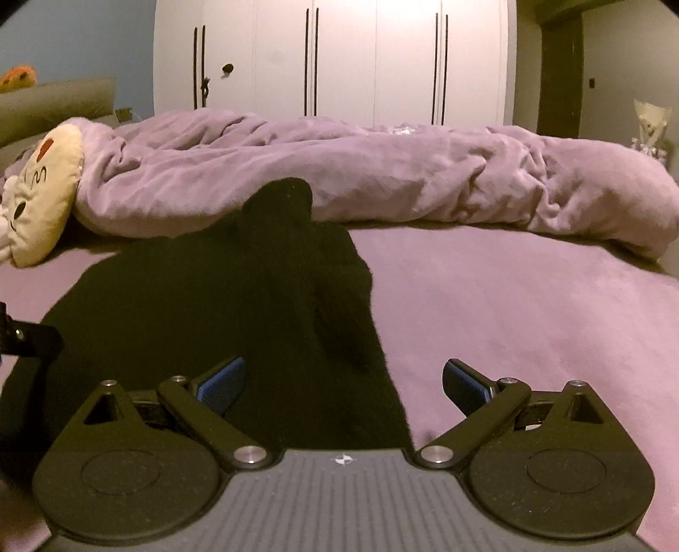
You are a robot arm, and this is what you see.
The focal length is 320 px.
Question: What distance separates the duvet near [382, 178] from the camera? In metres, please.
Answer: 0.41m.

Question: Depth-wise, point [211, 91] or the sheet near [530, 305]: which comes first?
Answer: The sheet near [530, 305].

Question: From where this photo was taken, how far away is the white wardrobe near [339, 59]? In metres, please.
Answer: 1.57m.

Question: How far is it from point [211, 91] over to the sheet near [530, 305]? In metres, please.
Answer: 2.28m.

